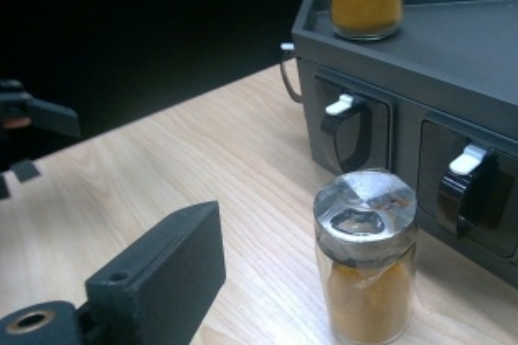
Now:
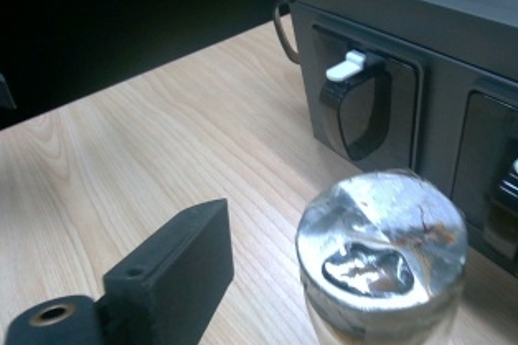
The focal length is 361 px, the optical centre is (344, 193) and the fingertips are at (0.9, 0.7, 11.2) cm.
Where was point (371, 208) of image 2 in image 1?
[359, 190]
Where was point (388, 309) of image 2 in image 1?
[369, 240]
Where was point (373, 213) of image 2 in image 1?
[361, 192]
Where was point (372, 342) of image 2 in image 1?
[361, 267]
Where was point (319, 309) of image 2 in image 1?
[328, 251]
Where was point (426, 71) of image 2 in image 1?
[394, 108]
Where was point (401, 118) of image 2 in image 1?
[379, 140]
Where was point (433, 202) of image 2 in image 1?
[396, 186]
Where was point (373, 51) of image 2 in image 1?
[359, 95]
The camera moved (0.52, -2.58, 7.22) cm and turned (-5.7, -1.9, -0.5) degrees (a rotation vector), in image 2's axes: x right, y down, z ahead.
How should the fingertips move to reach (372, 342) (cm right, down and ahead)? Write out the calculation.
In image 1: (361, 267)
Lens distortion: small
Without the rotation = (361, 267) rotated by (5.7, 1.9, 0.5) degrees = (372, 231)
Parallax in y = 231 - 342 = -111 px
Pixels from centre = 231 - 193 = 38 px
Depth = (focal length × move down - pixels from centre × move ahead) / parallax = (361 × (-2.58) - 38 × 7.22) / (-111) = (-931.38 - 274.36) / (-111) = -1205.74 / (-111) = 10.9 cm
Right of the camera = (x - centre x) × depth / focal length = (372 - 344) × 10.9 / 361 = 0.8 cm
Down from the camera = (y - centre y) × depth / focal length = (342 - 193) × 10.9 / 361 = 4.5 cm
From the fingertips = (right, down, depth) - fingertips = (0.8, 4.5, 10.9) - (0.9, 0.7, 11.2) = (-0.1, 3.8, -0.3) cm
Between the fingers? no
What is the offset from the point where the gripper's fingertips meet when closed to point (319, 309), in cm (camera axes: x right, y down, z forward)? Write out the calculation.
In image 1: (328, 251)
Lens distortion: small
Without the rotation = (328, 251) rotated by (5.7, 1.9, 0.5) degrees = (340, 214)
Parallax in y = 214 - 309 = -95 px
Pixels from centre = 214 - 193 = 21 px
Depth = (focal length × move down - pixels from centre × move ahead) / parallax = (361 × (-2.58) - 21 × 7.22) / (-95) = (-931.38 - 151.62) / (-95) = -1083 / (-95) = 11.4 cm
Right of the camera = (x - centre x) × depth / focal length = (319 - 344) × 11.4 / 361 = -0.8 cm
Down from the camera = (y - centre y) × depth / focal length = (309 - 193) × 11.4 / 361 = 3.7 cm
From the fingertips = (right, down, depth) - fingertips = (-0.8, 3.7, 11.4) - (0.9, 0.7, 11.2) = (-1.7, 3.0, 0.2) cm
Between the fingers? no
